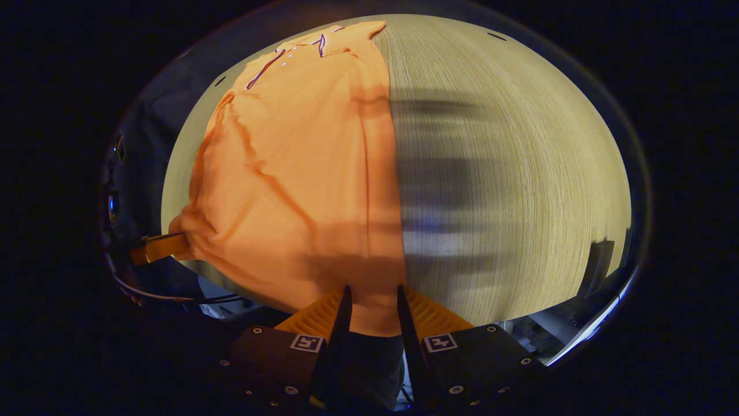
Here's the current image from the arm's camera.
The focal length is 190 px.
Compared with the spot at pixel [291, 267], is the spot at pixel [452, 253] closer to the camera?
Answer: Yes.
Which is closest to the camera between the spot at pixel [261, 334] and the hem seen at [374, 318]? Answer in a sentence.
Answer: The spot at pixel [261, 334] is closest.
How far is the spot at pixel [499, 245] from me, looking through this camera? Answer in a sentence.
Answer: That's 12.5 cm.
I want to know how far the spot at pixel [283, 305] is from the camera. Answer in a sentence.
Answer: Its depth is about 16.1 cm.
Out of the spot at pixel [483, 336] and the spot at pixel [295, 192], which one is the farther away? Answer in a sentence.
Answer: My answer is the spot at pixel [295, 192].
